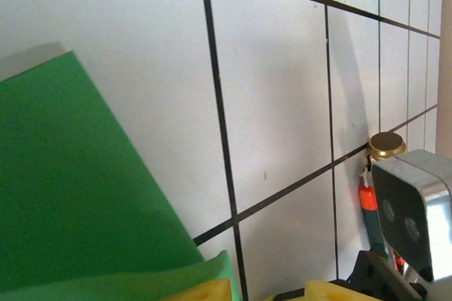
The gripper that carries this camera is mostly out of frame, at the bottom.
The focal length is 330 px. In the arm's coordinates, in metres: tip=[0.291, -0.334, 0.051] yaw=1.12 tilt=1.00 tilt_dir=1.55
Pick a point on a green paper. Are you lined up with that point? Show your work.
Green paper: pixel (85, 211)
Spot straight below the gripper: (179, 266)
Error right in the picture ≈ -0.031 m
Error up in the picture ≈ 0.025 m
Picture right, in the arm's axes = (cos(yaw), sin(yaw)) = (cos(1.12), sin(1.12)) = (0.436, 0.900)
Picture up, in the arm's axes = (-sin(yaw), cos(yaw)) = (-0.900, 0.436)
Move = error right × picture right + error up × picture up = -0.031 × (0.436, 0.900) + 0.025 × (-0.900, 0.436) = (-0.036, -0.017) m
Target = tip + move = (0.291, -0.334) + (-0.036, -0.017) = (0.255, -0.351) m
Length of the move = √((-0.036)² + (-0.017)²) = 0.040 m
Lined up (within 0.02 m)? 0.040 ≥ 0.02, so no
